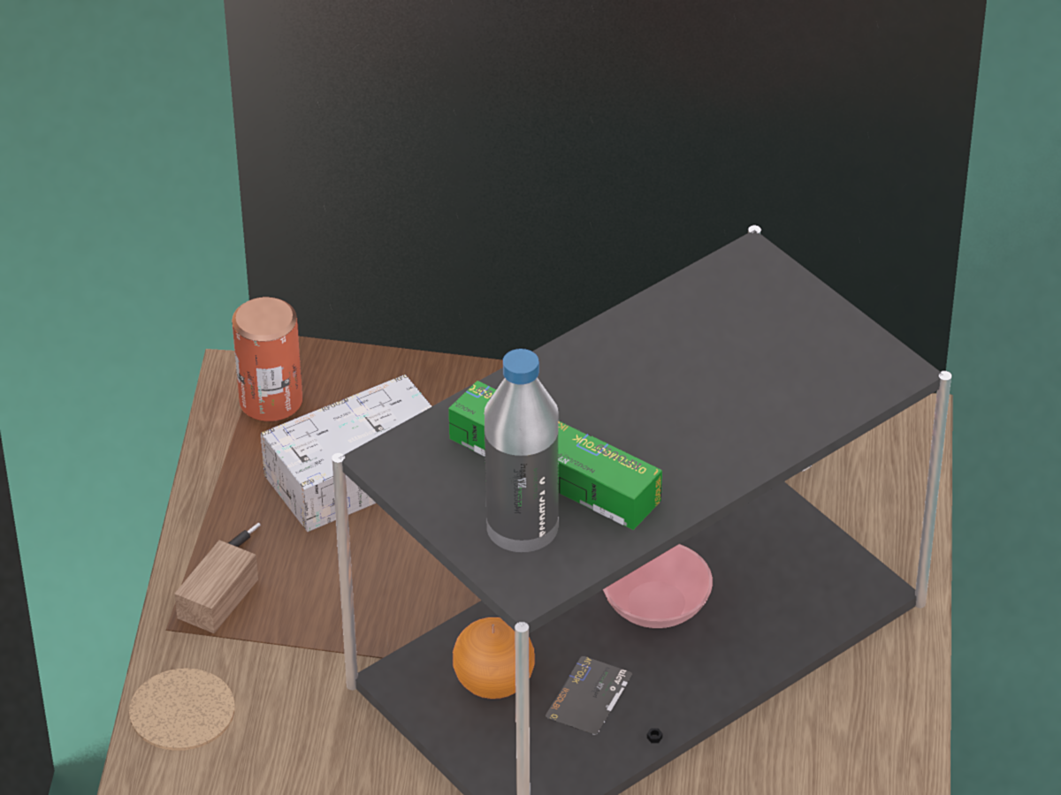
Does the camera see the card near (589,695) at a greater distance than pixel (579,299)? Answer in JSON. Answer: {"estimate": false}
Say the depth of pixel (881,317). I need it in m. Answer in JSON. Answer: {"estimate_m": 3.83}
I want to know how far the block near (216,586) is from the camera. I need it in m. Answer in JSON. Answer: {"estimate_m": 3.27}
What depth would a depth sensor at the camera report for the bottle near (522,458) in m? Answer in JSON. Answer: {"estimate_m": 2.84}
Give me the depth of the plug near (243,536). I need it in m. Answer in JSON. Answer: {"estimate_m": 3.35}
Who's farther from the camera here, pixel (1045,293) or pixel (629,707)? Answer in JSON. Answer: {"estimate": "pixel (1045,293)"}
